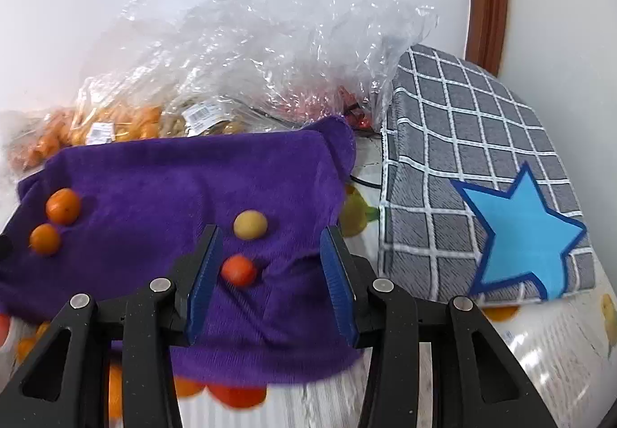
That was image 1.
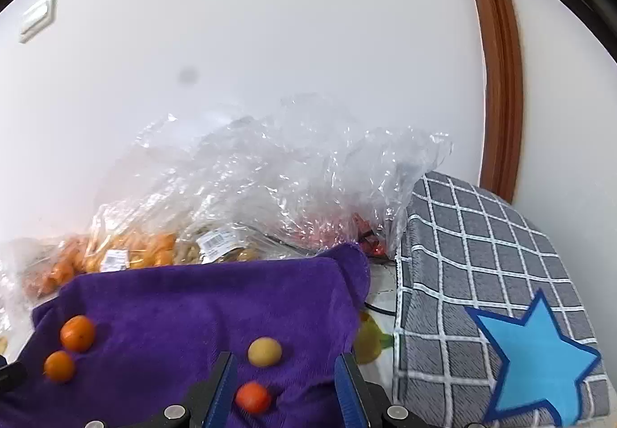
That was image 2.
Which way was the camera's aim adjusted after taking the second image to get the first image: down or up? Down
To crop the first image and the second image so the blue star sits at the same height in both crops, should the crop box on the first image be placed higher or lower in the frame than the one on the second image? Higher
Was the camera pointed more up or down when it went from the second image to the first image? Down
